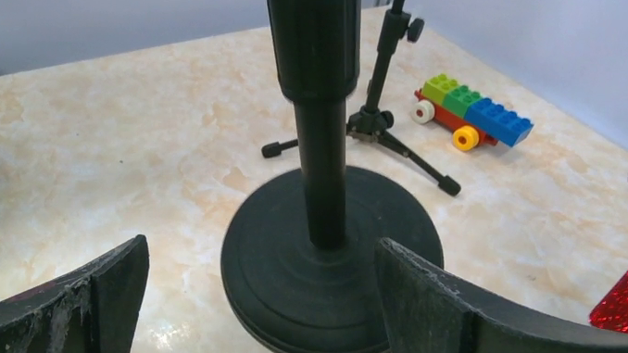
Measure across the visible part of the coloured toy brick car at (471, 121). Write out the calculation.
Real size ≈ 13.6 cm
Edge pixels: (416, 92), (514, 145)
Apparent size = √((514 − 416)² + (145 − 92)²) = 111 px
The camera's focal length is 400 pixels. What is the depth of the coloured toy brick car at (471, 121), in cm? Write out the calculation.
Depth = focal length × real size ÷ apparent size = 400 × 13.6 ÷ 111 = 49.0 cm
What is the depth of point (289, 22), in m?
0.099
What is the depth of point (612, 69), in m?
0.512
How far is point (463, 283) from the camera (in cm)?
10.2
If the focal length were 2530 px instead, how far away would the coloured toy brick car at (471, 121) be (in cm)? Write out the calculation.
Depth = focal length × real size ÷ apparent size = 2530 × 13.6 ÷ 111 = 310.0 cm
